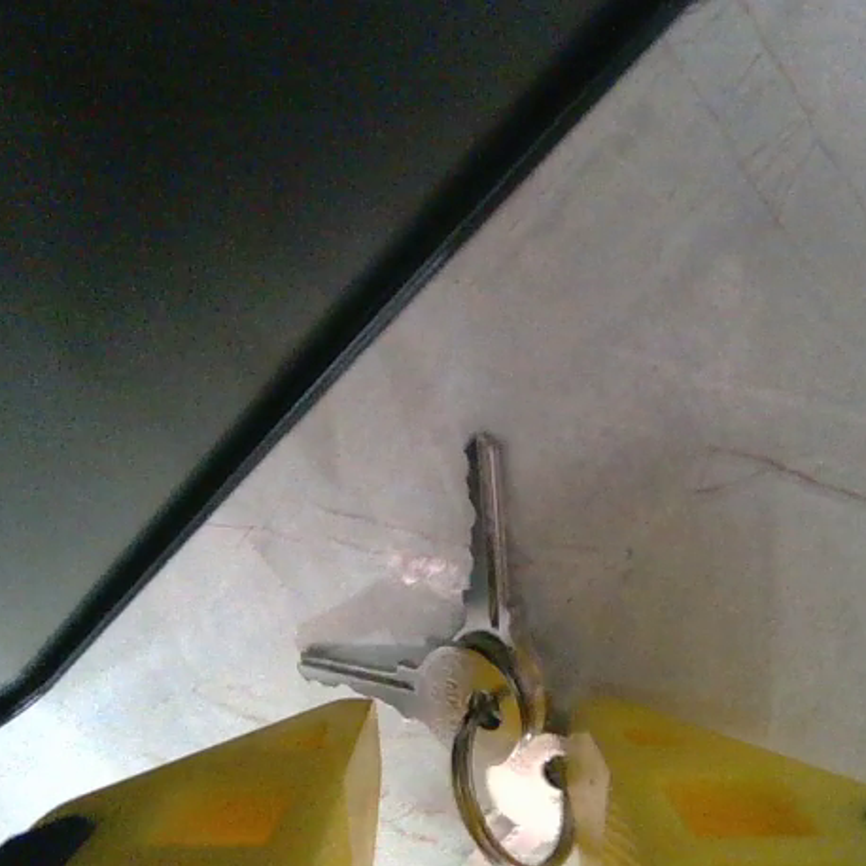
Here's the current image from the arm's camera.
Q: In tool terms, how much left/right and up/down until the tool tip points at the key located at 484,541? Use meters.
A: right: 0.002; up: 0.021
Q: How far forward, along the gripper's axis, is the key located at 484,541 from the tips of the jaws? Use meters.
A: 0.013
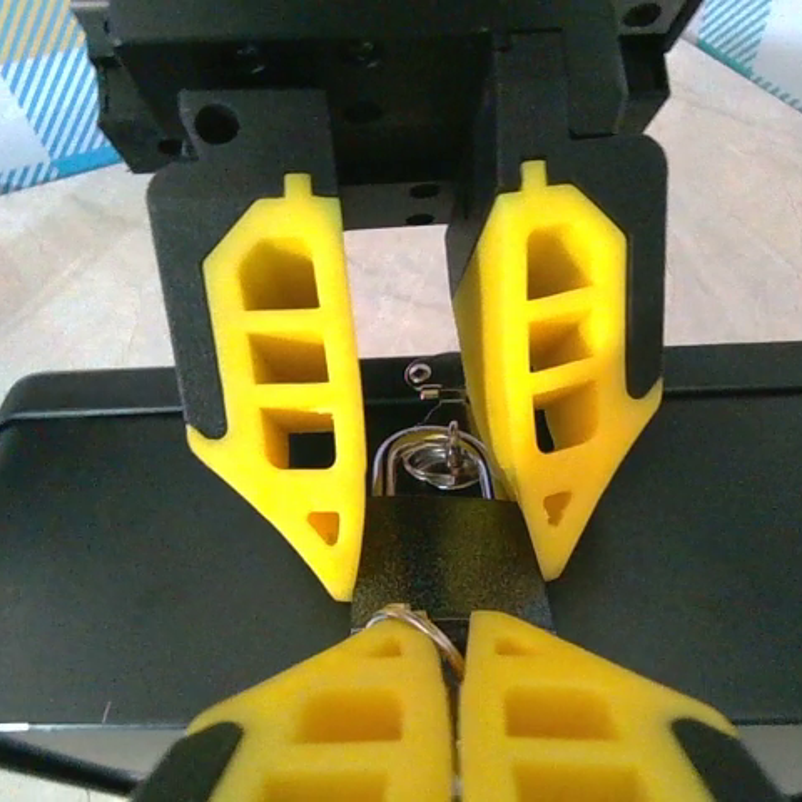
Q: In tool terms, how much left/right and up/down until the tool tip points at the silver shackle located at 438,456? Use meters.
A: left: 0.003; up: 0.001
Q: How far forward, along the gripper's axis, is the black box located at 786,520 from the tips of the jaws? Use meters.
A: 0.038
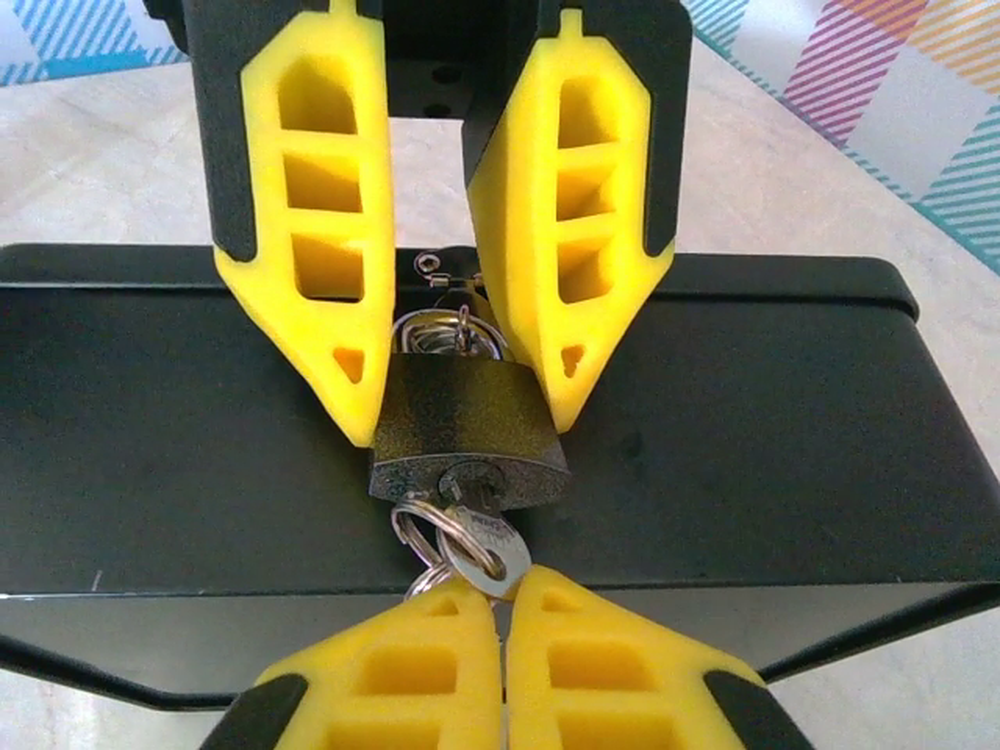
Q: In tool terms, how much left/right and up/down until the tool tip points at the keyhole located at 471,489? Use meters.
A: left: 0.005; up: 0.013
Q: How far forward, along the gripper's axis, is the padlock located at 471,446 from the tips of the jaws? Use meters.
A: 0.012
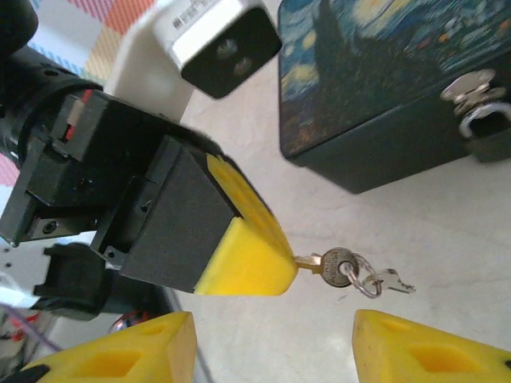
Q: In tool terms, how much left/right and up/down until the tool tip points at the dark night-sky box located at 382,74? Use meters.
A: right: 0.065; up: 0.054
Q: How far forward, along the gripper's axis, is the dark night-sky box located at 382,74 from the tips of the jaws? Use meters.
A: 0.141
